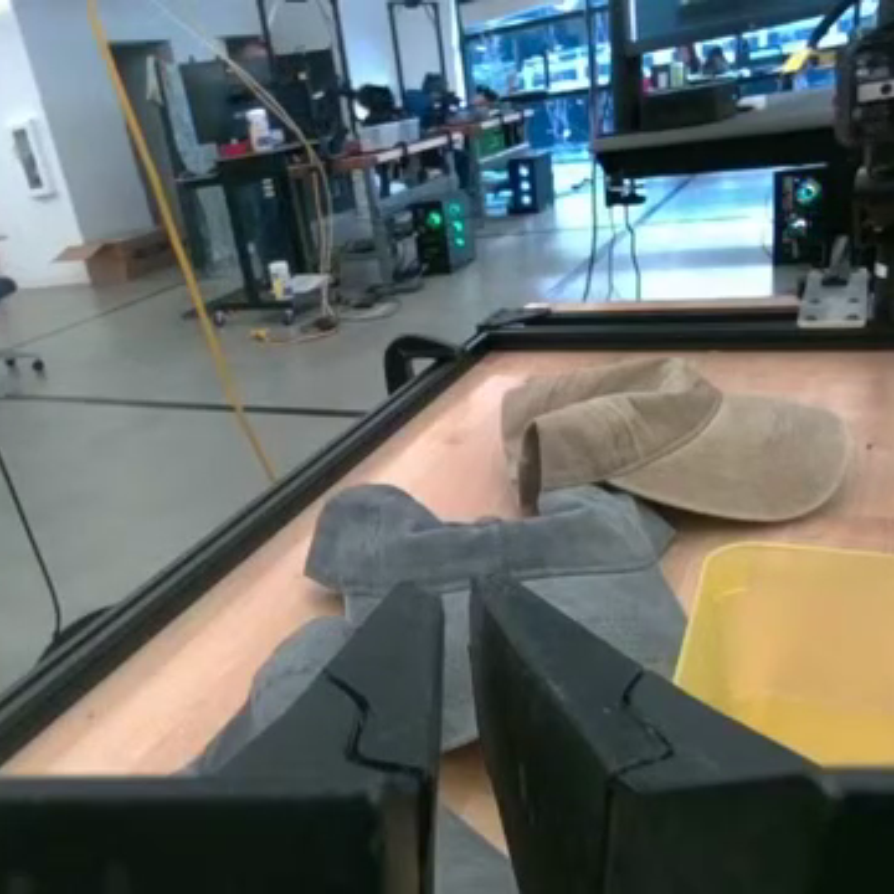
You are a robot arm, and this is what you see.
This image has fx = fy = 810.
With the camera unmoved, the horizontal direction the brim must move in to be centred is left.
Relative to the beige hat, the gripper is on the left.
